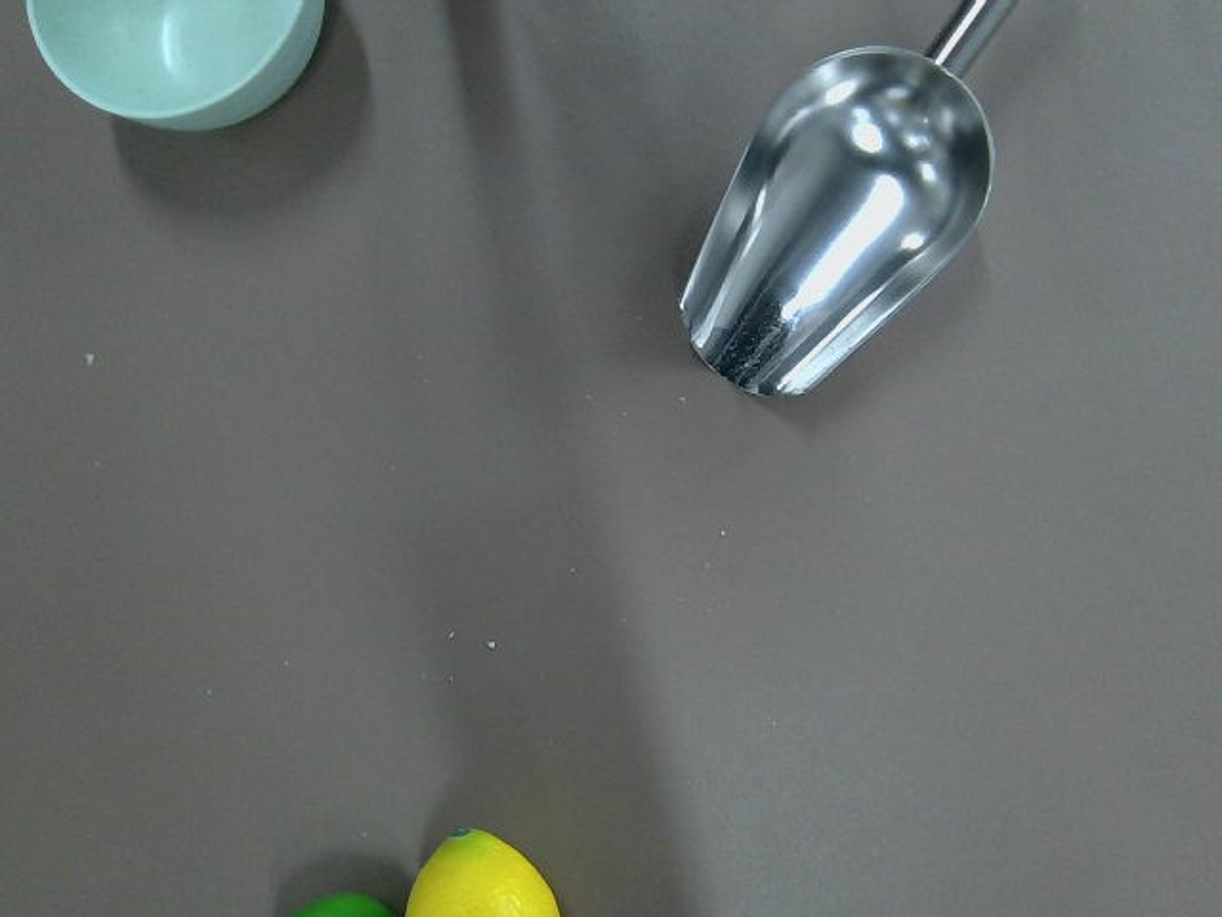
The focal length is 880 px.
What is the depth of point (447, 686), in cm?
40.9
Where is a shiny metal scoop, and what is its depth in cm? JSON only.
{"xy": [860, 190], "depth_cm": 37.3}
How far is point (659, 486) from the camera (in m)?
0.402
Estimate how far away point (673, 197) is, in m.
0.408
